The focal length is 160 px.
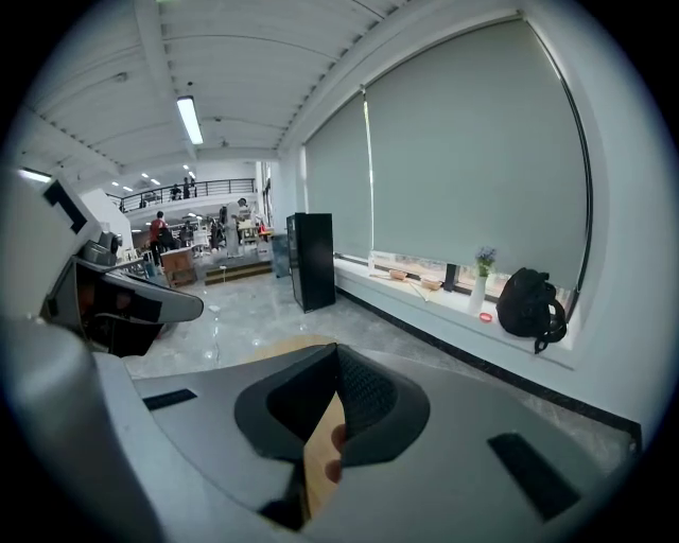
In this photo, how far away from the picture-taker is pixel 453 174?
87.2 cm

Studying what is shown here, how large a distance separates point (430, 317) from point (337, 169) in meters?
2.012

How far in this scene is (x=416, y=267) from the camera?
145.7 centimetres

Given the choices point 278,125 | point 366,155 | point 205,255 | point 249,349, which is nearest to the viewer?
point 249,349

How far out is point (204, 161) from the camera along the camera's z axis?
234.1cm

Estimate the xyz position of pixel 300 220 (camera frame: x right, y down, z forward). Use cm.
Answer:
(-36.0, -44.3, 143.9)

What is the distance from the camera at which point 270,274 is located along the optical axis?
3.116 m

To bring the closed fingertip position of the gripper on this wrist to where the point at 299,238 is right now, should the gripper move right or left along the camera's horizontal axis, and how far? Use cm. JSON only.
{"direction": "left", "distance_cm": 36.6}

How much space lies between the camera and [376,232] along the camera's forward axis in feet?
5.337

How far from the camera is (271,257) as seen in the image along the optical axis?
3.304 meters

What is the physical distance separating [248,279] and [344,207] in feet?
7.308

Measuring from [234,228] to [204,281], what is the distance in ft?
4.696

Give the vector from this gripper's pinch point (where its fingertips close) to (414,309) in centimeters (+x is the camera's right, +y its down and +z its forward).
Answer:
(59.2, 27.3, 105.3)

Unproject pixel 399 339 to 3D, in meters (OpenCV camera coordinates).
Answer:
(0.488, 0.590, 1.189)

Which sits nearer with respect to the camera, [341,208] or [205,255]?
[341,208]

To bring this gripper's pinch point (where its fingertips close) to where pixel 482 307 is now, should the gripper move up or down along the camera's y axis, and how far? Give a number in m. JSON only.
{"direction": "down", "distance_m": 0.208}

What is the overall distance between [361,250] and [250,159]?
3322 mm

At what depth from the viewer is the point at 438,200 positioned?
102.0 centimetres

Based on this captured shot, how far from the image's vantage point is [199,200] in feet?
18.204

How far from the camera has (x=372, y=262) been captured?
1.730 meters

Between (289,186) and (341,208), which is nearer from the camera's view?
(341,208)

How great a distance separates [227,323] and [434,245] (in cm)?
209.4

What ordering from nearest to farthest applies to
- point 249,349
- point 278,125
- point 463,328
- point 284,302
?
point 463,328
point 249,349
point 284,302
point 278,125

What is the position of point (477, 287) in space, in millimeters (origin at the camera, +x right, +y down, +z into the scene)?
(849, 126, 795)

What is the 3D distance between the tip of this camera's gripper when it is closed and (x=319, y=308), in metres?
1.706

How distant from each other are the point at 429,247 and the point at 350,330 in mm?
966

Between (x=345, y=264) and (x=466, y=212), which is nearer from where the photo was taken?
(x=466, y=212)
